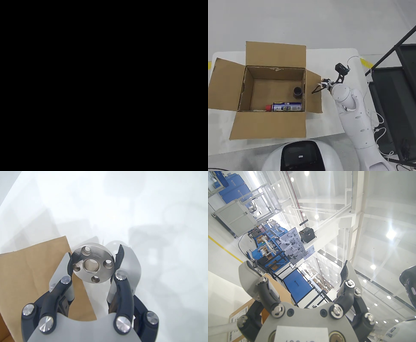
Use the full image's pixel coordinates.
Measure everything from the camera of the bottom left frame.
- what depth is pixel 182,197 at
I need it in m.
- 0.16 m
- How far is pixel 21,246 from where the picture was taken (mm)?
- 296 mm
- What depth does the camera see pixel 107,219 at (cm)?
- 20 cm
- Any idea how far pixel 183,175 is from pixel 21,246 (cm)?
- 43 cm
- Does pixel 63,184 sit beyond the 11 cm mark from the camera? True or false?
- true
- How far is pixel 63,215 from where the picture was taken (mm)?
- 228 mm
